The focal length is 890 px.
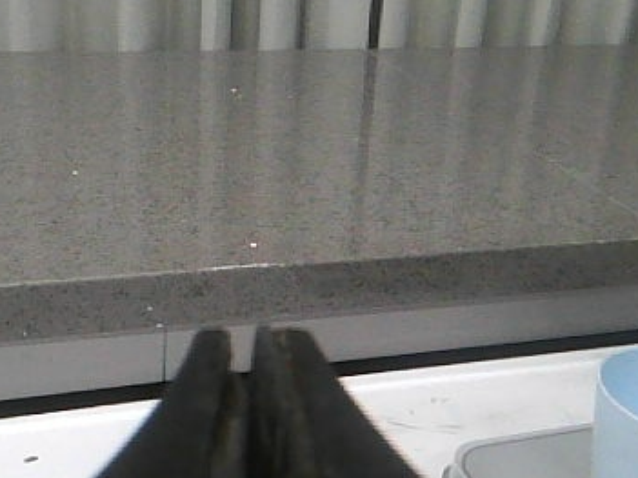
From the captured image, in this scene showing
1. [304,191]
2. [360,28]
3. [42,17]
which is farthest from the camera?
[360,28]

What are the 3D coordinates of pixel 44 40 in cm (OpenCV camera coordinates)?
(-34.7, -25.1, 109.9)

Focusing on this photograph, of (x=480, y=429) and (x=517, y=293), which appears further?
(x=517, y=293)

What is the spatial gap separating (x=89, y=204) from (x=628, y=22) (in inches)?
37.89

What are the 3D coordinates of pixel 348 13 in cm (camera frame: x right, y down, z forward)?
(4.0, -30.8, 120.9)

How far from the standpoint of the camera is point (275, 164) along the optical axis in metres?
0.762

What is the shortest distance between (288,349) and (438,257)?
515 millimetres

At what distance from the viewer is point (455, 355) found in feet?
2.214

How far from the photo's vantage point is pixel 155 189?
0.692m

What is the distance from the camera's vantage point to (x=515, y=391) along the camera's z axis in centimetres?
64.6

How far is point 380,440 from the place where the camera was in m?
0.092

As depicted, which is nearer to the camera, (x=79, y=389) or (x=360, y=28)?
(x=79, y=389)

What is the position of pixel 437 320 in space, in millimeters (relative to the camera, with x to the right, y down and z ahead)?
(85, 59, 656)

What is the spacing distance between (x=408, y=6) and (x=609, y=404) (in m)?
0.896

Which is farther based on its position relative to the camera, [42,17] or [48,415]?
[42,17]

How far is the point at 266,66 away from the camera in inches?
43.29

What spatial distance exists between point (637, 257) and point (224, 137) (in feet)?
1.205

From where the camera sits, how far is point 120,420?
0.579 m

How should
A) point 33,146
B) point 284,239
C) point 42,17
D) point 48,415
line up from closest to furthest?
1. point 48,415
2. point 284,239
3. point 33,146
4. point 42,17

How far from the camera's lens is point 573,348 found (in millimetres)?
708

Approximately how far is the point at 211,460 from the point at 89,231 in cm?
54.6

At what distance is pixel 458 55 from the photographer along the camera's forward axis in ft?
3.995

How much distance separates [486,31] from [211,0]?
1.346 ft
